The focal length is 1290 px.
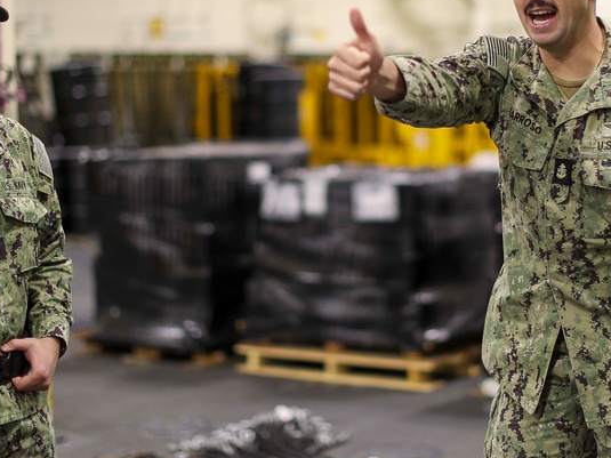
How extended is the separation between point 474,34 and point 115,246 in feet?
43.0

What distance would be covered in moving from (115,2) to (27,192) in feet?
48.1

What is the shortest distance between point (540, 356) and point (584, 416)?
0.63 ft

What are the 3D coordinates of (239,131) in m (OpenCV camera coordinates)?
(-0.88, -1.29, 17.16)

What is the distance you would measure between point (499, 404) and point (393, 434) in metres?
3.98

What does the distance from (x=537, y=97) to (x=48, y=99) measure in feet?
43.8

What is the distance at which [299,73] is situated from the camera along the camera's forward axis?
1677cm

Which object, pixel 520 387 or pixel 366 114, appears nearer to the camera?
pixel 520 387

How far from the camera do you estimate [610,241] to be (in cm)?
339

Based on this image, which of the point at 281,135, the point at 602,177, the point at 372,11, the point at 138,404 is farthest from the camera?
the point at 372,11

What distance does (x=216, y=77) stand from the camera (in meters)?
17.4

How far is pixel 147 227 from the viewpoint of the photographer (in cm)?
957

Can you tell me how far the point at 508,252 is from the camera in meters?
3.60

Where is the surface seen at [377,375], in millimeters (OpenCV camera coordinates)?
(507, 1028, 9043)

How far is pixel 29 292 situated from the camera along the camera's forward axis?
11.8ft

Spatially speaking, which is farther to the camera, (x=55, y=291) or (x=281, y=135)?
(x=281, y=135)

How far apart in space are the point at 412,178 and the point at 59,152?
7793 mm

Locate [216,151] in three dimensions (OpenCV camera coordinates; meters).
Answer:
(-0.70, -0.61, 10.10)

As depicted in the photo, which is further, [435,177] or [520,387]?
[435,177]

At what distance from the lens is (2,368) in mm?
3387

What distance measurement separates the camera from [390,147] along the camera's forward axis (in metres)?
16.9

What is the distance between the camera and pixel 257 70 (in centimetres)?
1687

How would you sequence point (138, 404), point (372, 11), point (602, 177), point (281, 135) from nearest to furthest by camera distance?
point (602, 177), point (138, 404), point (281, 135), point (372, 11)
